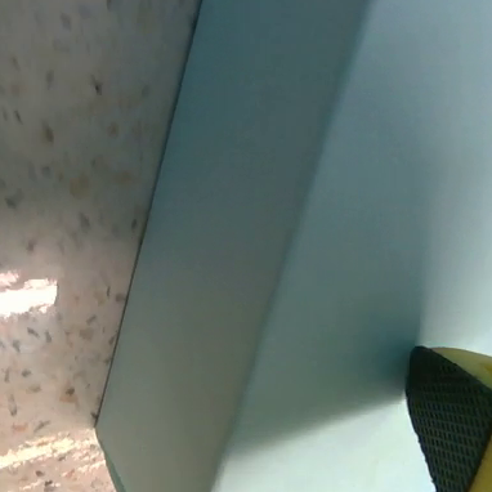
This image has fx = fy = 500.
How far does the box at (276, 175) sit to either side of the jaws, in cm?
Should be 1.4 centimetres right.
